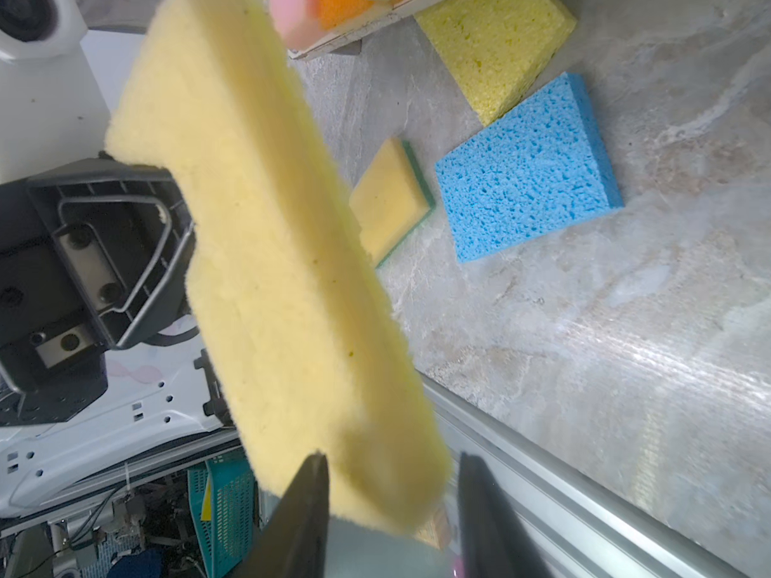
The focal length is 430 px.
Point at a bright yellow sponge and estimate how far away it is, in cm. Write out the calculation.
Pixel: (276, 224)
Opposite edges: (156, 14), (395, 533)
Apparent size = √((395 - 156)² + (533 - 14)²) = 571 px
Real size ≈ 12.1 cm
Depth = focal length × real size / apparent size = 430 × 12.1 / 571 = 9.1 cm
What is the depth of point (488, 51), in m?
0.283
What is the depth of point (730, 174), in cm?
19.7
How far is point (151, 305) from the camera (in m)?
0.146
